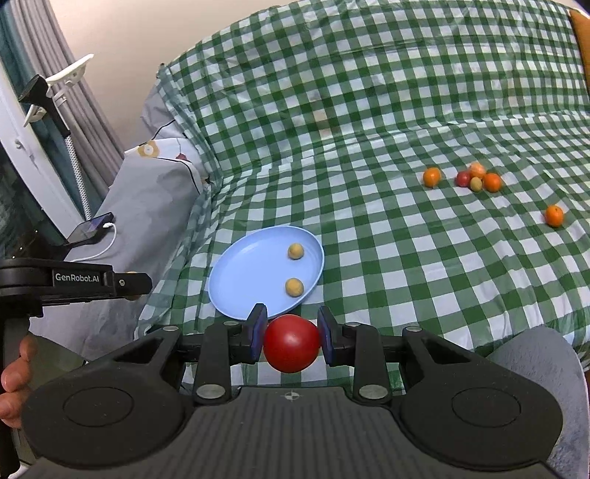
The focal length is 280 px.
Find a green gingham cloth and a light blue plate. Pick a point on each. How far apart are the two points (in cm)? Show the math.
Green gingham cloth: pixel (316, 114), depth ≈ 68.4 cm
Light blue plate: pixel (253, 270), depth ≈ 46.7 cm
Difference in the image plane ≈ 41.9 cm
Depth difference = 68.4 − 46.7 = 21.7 cm
Distance = √(difference in the image plane² + depth difference²) = √(41.9² + 21.7²) = 47.2 cm
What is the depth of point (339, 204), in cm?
52.9
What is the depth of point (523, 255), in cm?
30.3
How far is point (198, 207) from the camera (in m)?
0.639
